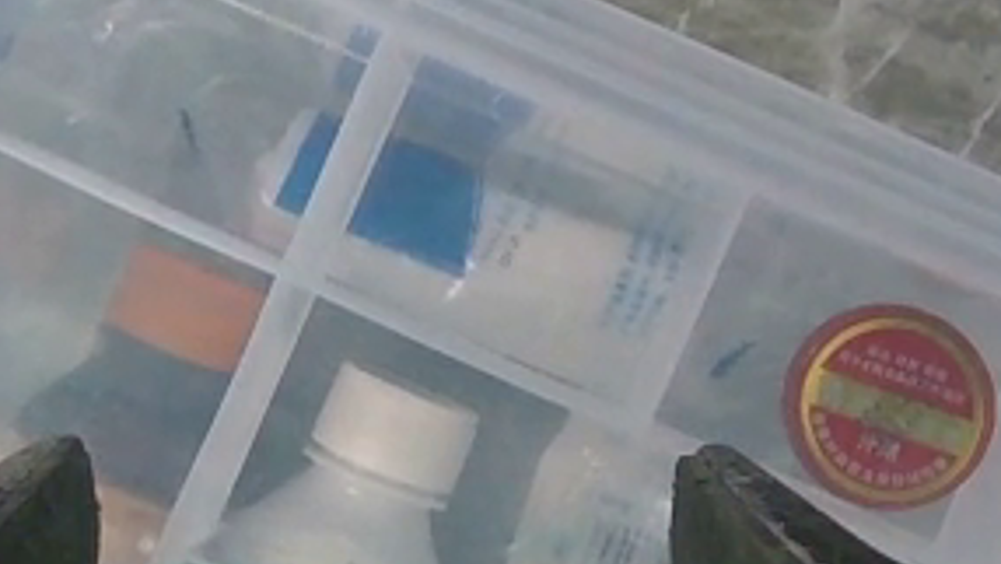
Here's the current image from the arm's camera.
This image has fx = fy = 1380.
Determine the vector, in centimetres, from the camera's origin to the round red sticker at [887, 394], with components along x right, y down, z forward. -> (5.2, 1.0, 15.7)
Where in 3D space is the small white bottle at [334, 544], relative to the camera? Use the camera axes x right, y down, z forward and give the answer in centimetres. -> (-1.2, 2.7, 15.7)
